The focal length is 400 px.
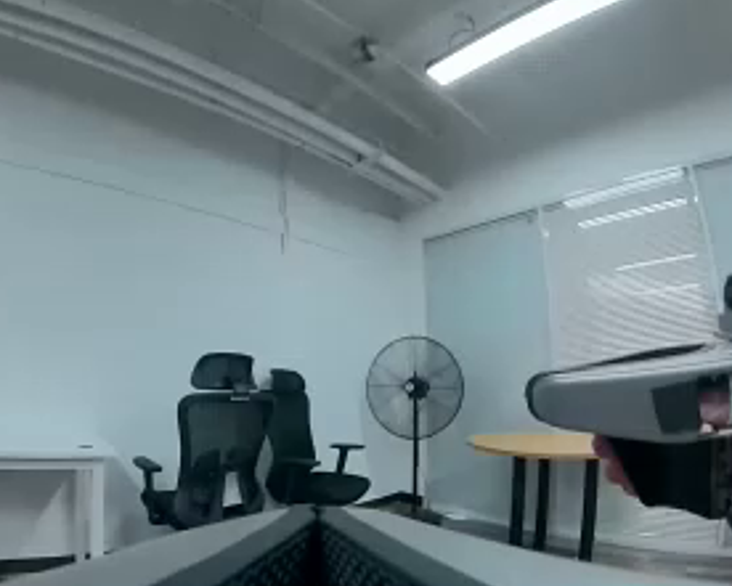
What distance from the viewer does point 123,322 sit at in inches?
73.19

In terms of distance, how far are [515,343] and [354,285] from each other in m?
1.30

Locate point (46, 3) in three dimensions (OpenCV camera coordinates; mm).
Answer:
(-1361, -1344, 1247)

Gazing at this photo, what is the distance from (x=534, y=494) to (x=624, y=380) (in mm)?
2874

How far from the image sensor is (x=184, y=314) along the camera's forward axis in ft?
6.98

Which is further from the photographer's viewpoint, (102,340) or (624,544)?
(624,544)

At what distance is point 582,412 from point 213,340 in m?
2.31

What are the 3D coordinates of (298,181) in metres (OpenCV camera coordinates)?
(-0.498, -0.851, 2.969)

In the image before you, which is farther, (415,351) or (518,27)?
(415,351)

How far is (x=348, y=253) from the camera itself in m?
3.23

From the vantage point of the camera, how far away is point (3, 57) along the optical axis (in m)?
1.51

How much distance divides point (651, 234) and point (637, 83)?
112.9 cm

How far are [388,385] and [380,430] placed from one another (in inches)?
17.30

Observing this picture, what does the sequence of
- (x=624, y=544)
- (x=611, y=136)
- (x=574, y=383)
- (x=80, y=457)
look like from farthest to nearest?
(x=611, y=136) → (x=624, y=544) → (x=80, y=457) → (x=574, y=383)

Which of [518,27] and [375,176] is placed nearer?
[518,27]

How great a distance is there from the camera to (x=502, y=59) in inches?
118.60

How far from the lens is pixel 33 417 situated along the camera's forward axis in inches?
56.88

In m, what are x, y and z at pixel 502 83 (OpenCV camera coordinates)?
(1.194, -1.789, 3.238)

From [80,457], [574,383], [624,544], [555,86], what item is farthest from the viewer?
[555,86]

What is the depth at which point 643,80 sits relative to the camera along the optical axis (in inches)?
97.12

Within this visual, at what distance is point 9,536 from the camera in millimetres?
1232

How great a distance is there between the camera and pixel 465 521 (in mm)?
2766

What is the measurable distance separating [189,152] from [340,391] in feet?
6.46
